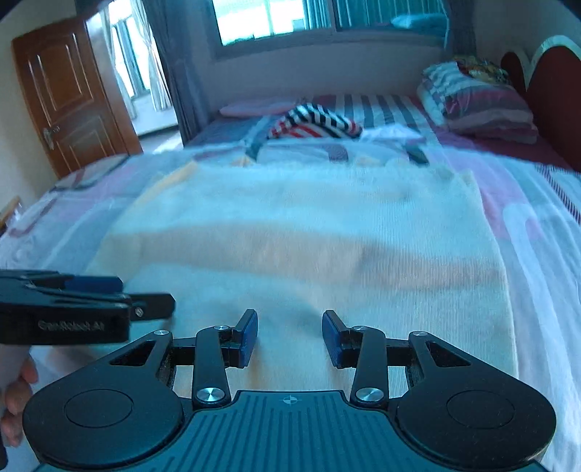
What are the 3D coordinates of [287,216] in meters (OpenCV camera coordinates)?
(-0.002, -0.028, 0.231)

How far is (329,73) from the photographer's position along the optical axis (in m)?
1.426

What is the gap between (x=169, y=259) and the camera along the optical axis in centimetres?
22.3

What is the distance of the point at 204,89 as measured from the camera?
158.1cm

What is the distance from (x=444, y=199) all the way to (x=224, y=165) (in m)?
0.264

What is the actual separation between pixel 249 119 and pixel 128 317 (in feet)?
4.797

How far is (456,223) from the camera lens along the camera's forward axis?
19.4 cm

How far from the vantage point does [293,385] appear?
5.41 inches

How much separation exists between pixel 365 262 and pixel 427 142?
97.0cm

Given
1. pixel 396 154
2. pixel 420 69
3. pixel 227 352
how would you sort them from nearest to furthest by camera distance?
pixel 227 352 < pixel 396 154 < pixel 420 69

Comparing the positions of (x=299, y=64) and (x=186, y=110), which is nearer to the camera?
(x=299, y=64)

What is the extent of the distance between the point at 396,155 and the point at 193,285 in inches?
10.83

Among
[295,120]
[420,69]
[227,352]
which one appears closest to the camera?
[227,352]

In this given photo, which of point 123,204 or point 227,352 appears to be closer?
point 227,352

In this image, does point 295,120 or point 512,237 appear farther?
point 295,120

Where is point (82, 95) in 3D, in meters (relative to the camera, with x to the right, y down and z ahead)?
(-1.719, -1.275, 1.462)

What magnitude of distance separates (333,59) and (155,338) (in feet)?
5.877

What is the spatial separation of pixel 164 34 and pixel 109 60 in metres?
0.928

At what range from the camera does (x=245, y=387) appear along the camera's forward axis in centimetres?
14.0

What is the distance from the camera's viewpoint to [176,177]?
33.1 cm

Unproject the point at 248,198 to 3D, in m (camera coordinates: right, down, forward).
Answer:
(-0.041, -0.051, 0.266)

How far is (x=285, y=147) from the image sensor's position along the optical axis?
1.172 ft

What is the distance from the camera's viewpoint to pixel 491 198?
22.5 centimetres
